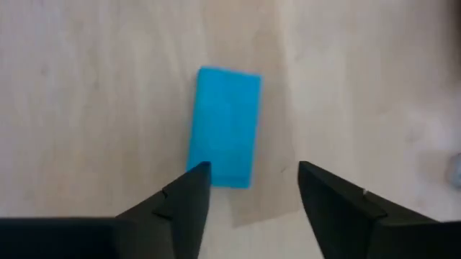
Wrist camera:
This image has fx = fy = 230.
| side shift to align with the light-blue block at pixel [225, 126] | 0.014 m to the left |
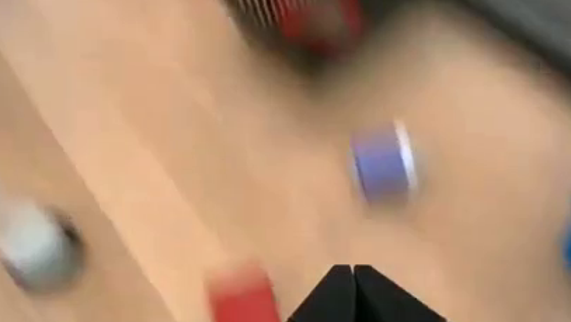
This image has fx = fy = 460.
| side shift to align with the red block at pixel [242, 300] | 0.045 m to the left |
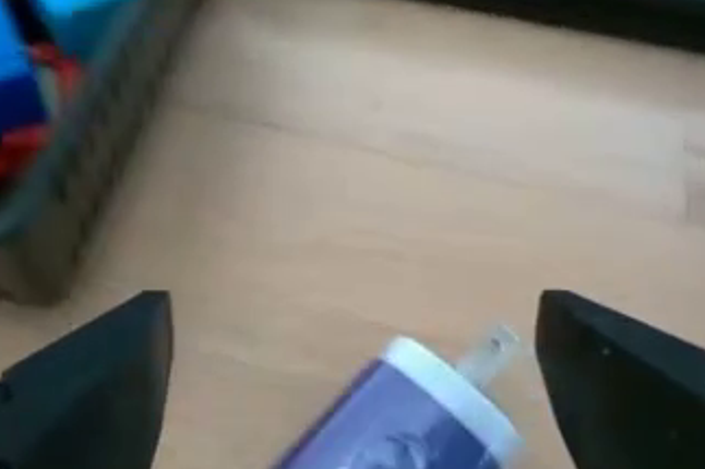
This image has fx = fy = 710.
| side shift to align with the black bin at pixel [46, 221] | 0.051 m to the left |
